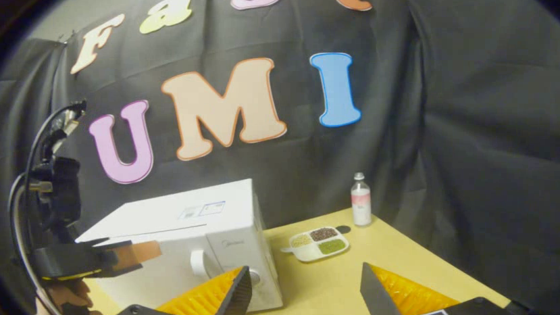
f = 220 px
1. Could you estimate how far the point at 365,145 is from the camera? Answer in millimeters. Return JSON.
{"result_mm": 744}
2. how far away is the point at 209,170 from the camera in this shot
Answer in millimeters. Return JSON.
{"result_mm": 681}
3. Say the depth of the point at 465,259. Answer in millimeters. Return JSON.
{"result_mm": 566}
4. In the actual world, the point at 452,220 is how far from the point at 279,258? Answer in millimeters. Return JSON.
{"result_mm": 759}
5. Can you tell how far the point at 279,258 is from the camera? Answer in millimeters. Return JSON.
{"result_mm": 557}
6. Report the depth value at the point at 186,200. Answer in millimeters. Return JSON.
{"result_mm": 484}
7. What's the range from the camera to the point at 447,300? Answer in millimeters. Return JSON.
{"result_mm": 59}
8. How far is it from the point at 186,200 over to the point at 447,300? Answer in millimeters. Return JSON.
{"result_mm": 530}
